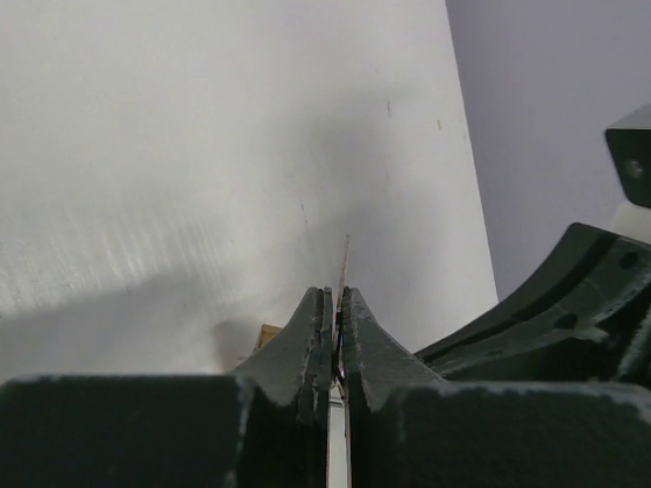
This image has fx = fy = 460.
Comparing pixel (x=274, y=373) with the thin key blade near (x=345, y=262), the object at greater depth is the thin key blade near (x=345, y=262).
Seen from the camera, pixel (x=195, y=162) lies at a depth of 0.172 m.
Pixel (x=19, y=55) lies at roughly 0.126 m from the camera.
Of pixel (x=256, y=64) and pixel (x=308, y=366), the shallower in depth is pixel (x=308, y=366).
